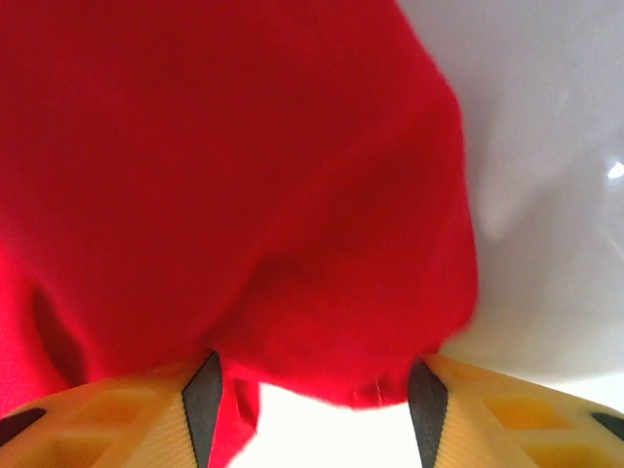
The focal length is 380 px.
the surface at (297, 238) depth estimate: 0.08 m.
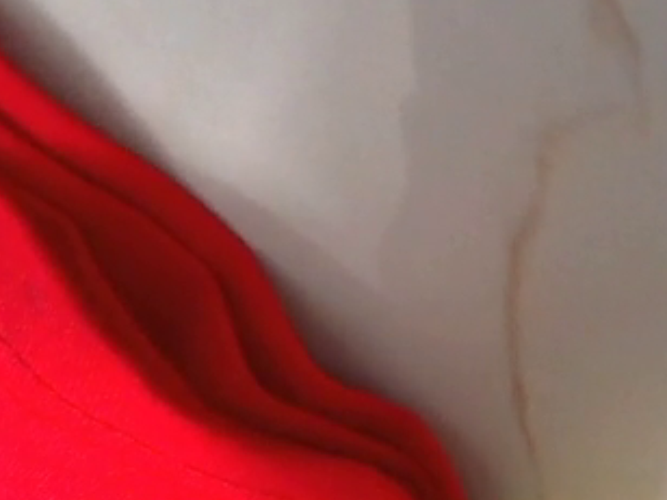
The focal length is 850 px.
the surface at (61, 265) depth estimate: 0.08 m.
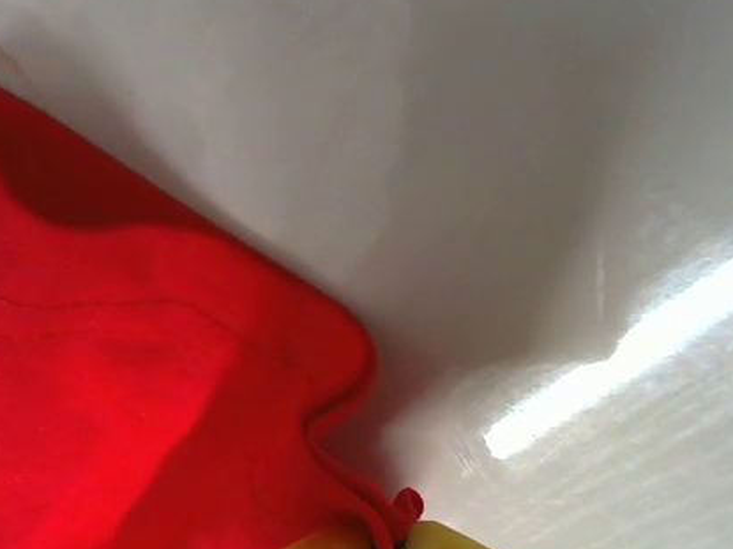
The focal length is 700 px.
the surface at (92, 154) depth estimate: 0.09 m.
